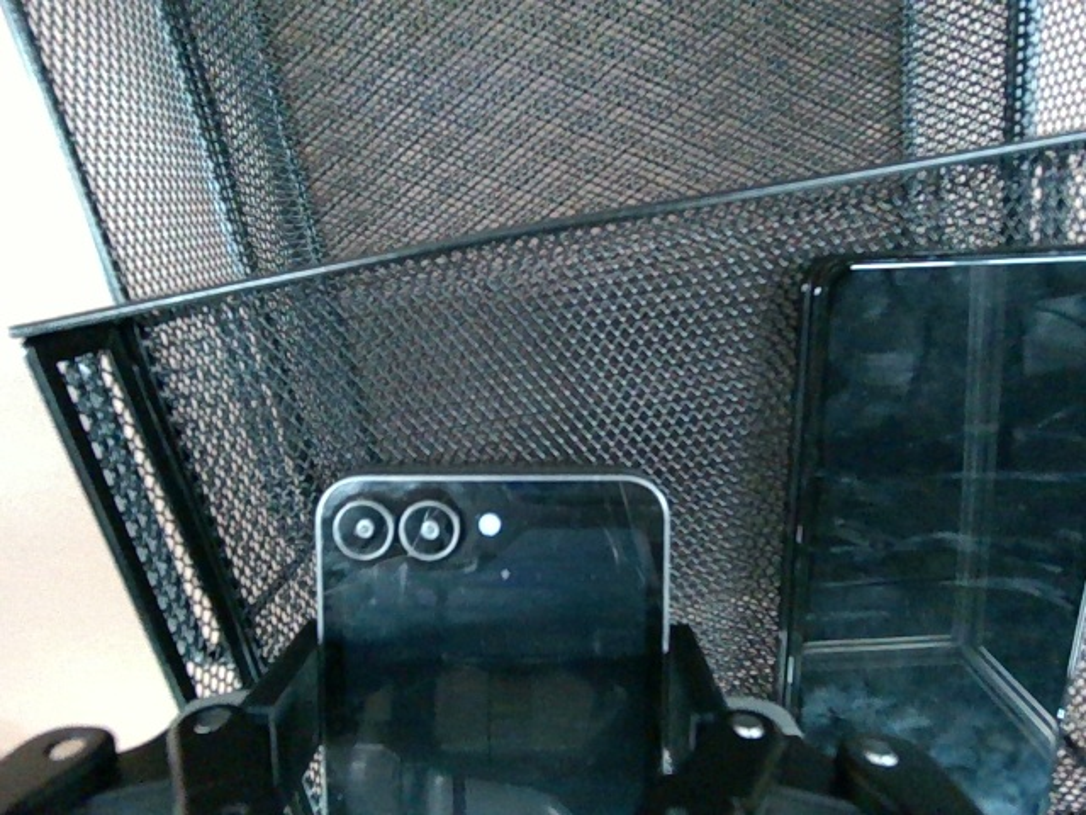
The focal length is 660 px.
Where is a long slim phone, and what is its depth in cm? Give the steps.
Pixel: (492, 618)
Endpoints: (321, 644), (666, 644)
Size in pixels = 666 - 321 = 345 px
Real size ≈ 7.3 cm
Depth = focal length * real size / size in pixels = 660 * 7.3 / 345 = 14.0 cm
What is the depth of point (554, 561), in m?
0.141
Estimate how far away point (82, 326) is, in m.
0.128
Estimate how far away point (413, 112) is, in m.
0.252
